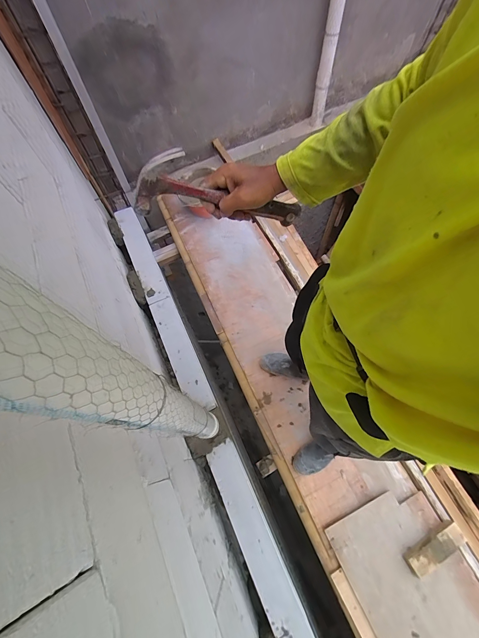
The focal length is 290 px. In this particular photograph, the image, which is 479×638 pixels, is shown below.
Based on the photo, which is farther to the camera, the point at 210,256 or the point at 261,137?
the point at 261,137

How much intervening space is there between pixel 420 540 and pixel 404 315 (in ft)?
4.033

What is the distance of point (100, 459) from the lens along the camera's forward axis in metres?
0.435

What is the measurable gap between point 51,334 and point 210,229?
1486 millimetres

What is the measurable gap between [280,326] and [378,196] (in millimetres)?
1136

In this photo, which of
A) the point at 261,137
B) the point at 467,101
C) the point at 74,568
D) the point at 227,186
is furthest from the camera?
the point at 261,137

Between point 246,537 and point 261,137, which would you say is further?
point 261,137

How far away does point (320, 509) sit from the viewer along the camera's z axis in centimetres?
108.9

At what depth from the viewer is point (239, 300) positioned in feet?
4.650

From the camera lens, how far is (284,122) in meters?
1.931

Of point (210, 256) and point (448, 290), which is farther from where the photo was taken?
point (210, 256)

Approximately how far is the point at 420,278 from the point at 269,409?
3.611 feet

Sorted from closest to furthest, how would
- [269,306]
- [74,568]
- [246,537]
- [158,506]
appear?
[74,568] → [158,506] → [246,537] → [269,306]

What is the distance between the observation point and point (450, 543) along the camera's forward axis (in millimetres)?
995

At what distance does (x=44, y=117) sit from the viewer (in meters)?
1.086

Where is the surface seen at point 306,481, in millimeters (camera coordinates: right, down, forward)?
(257, 620, 1124)

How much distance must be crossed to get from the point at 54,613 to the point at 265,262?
137.1cm

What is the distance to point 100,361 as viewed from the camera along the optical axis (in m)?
0.224

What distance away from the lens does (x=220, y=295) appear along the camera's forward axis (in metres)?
1.407

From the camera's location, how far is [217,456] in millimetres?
1050

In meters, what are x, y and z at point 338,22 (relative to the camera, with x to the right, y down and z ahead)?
(0.510, -1.521, 1.513)

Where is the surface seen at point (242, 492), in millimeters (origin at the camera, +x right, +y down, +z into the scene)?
(11, 597, 1017)

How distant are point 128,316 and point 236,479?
697 millimetres
